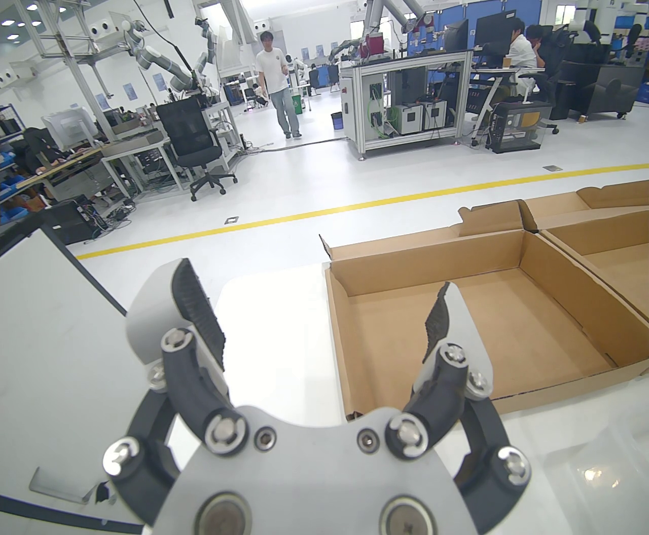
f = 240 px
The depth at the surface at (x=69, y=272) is 1.4 feet.
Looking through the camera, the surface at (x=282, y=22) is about 15.1 feet away.
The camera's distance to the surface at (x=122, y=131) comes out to 11.1 feet.
